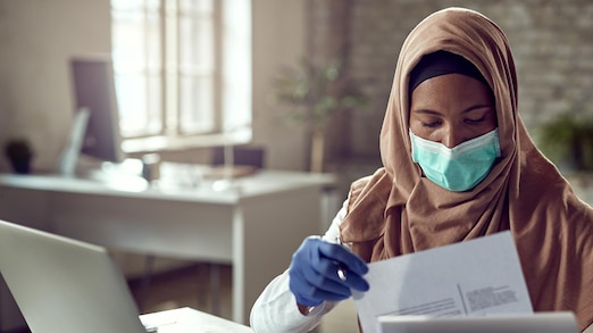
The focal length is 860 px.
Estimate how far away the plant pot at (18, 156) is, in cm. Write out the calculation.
Opposite edges: (18, 138), (18, 173)
Real size ≈ 16.9 cm
Apparent size = 173 - 138 = 35 px
Depth = focal length * real size / apparent size = 860 * 16.9 / 35 = 415.3 cm
